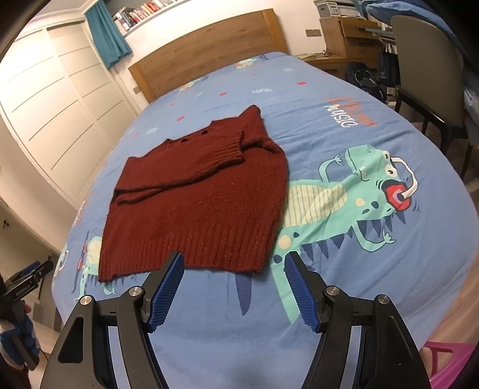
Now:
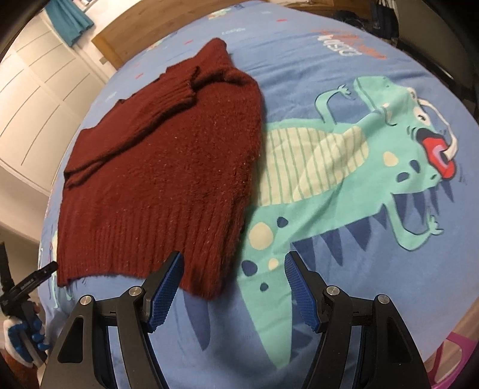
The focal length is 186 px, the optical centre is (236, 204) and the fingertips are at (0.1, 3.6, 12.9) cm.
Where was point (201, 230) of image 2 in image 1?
[251, 238]
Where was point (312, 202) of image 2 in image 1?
[312, 225]
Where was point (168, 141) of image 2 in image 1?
[227, 185]
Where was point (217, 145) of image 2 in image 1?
[260, 192]
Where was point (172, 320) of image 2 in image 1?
[224, 295]
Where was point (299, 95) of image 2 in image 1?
[310, 163]
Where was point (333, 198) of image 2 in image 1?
[323, 224]
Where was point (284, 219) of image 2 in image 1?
[297, 233]
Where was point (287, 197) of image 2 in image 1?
[299, 222]
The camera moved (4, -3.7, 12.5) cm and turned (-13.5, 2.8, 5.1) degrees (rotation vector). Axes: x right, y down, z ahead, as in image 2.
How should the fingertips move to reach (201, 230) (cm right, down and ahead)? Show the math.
In image 1: (251, 238)
Lens distortion: small
Without the rotation = (251, 238) rotated by (13.5, -2.8, -5.1) degrees = (243, 193)
Parallax in x = 243 - 201 = 42 px
Pixels from centre = 243 - 236 = 7 px
Depth = (focal length × move right - pixels from centre × move ahead) / parallax = (186 × 4 - 7 × 12.5) / 42 = (744 - 87.5) / 42 = 656.5 / 42 = 15.6 cm
Right of the camera = (x - centre x) × depth / focal length = (201 - 236) × 15.6 / 186 = -2.9 cm
Down from the camera = (y - centre y) × depth / focal length = (230 - 204) × 15.6 / 186 = 2.2 cm
Offset = (right, down, depth) - fingertips = (-2.9, 2.2, 15.6) - (0.1, 3.6, 12.9) = (-3.0, -1.4, 2.7) cm
Between the fingers? no
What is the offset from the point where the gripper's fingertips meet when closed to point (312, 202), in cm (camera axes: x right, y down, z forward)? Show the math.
In image 1: (312, 225)
Lens distortion: too large to triangulate
Depth by eye ≈ 13.8 cm
Right of the camera ≈ 6.0 cm
Down from the camera ≈ -0.1 cm
Offset = (right, down, depth) - fingertips = (6.0, -0.1, 13.8) - (0.1, 3.6, 12.9) = (5.9, -3.7, 0.9) cm
Between the fingers? no
